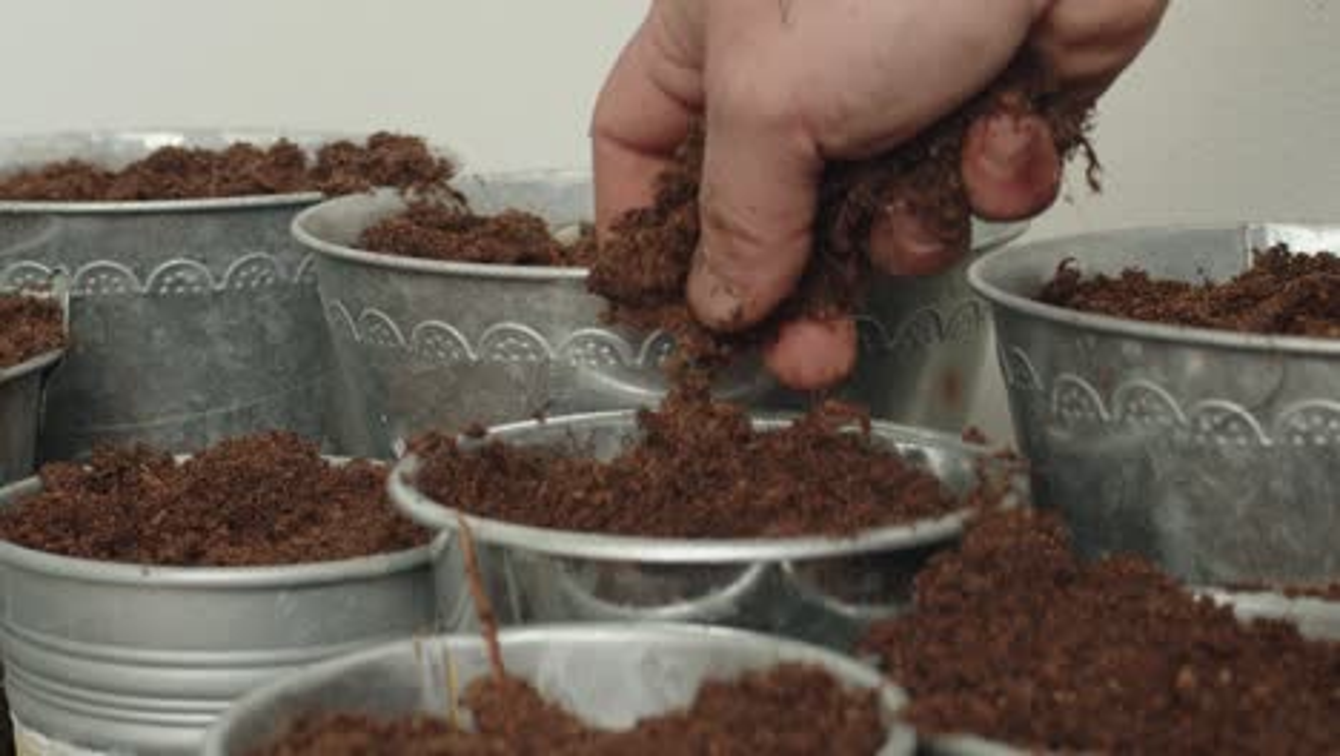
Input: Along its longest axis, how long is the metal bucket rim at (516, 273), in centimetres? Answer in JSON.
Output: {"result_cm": 14}
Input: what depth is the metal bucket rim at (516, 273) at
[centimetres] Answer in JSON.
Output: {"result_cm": 59}
